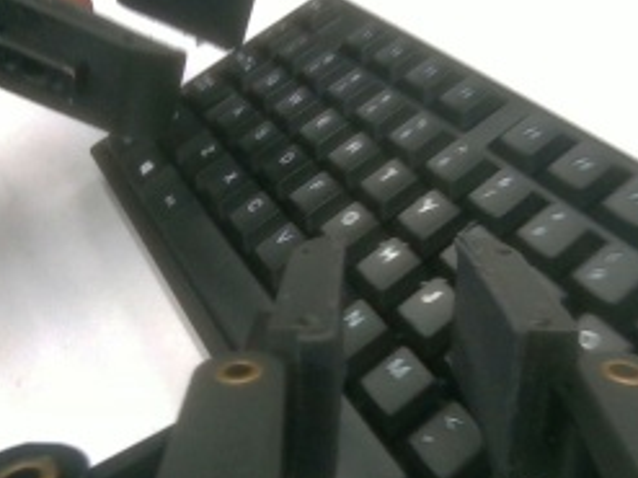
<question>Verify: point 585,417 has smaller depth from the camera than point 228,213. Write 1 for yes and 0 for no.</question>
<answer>1</answer>
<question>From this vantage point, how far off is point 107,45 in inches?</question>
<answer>5 inches.</answer>
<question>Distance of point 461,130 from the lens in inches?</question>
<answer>7 inches.</answer>
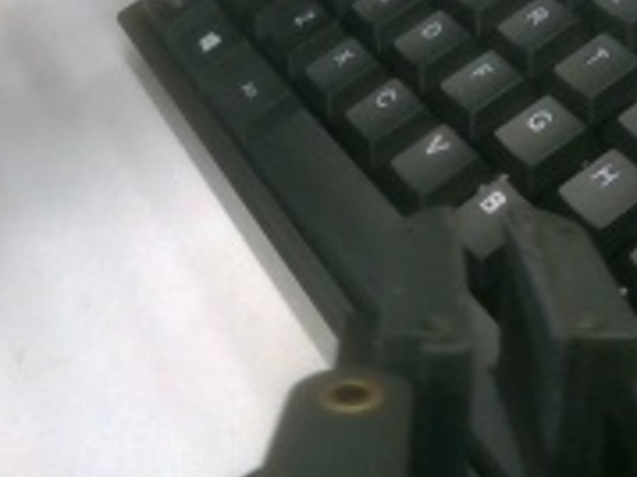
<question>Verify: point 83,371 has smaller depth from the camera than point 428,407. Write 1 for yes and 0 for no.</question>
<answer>0</answer>
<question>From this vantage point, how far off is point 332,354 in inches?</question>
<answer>6 inches.</answer>
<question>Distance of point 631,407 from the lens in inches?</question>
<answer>3 inches.</answer>
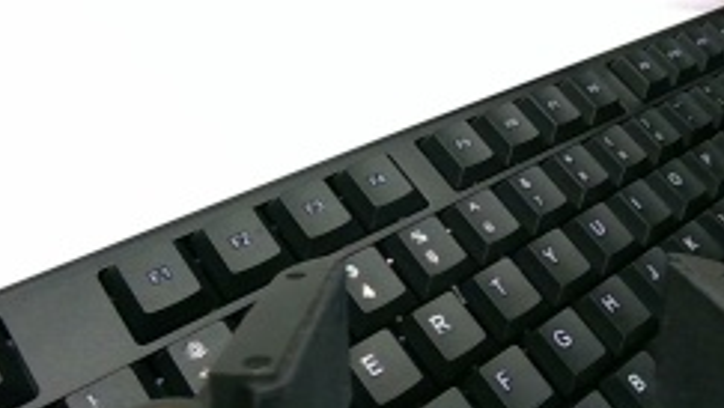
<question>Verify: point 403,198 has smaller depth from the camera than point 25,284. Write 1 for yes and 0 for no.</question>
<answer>0</answer>
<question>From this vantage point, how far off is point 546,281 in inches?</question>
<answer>6 inches.</answer>
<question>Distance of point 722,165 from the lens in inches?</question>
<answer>8 inches.</answer>
